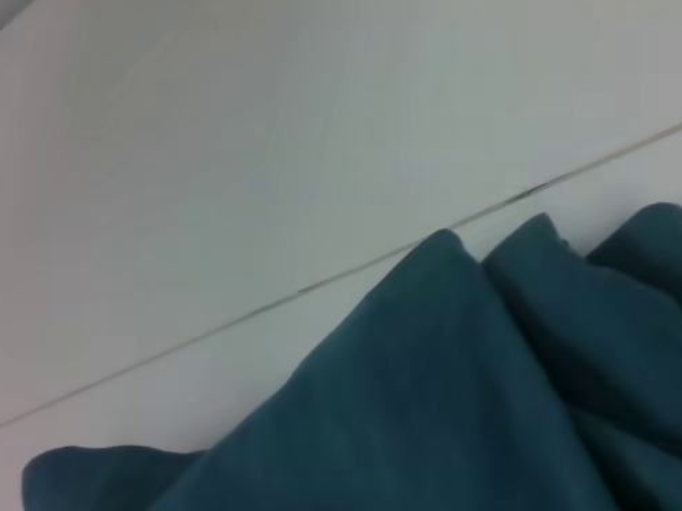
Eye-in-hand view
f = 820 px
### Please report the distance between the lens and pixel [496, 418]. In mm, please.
Approx. 268 mm.

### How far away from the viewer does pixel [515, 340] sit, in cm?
Approx. 27.6 cm.

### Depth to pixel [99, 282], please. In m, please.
Approx. 0.527 m.

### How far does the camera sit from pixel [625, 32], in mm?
Approx. 339 mm.

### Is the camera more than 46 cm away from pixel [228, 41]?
Yes.

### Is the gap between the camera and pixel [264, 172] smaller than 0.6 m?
Yes.

